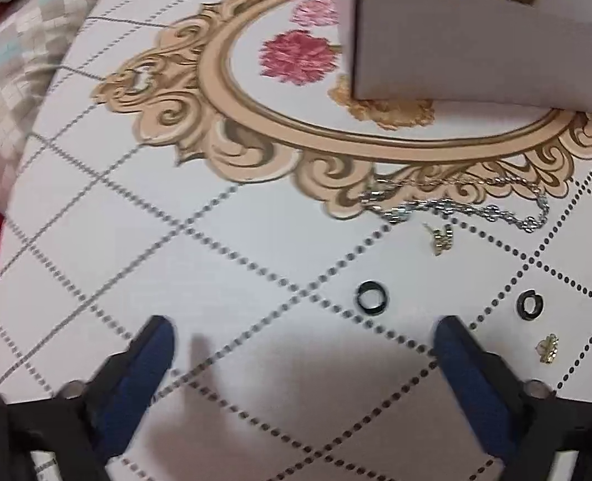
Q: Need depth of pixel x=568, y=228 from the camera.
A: ~13.1 cm
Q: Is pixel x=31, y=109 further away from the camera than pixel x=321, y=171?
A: yes
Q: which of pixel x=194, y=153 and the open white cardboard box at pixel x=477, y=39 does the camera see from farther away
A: pixel x=194, y=153
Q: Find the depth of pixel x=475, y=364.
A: ~8.1 cm
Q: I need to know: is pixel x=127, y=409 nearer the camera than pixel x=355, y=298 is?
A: yes
